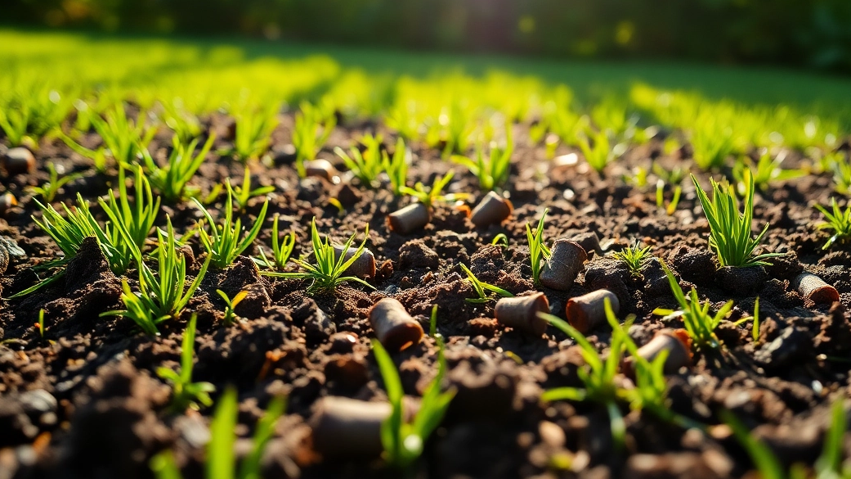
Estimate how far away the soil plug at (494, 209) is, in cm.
47.0
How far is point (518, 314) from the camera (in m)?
0.345
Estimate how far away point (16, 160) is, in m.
0.526
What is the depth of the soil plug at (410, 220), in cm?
46.1
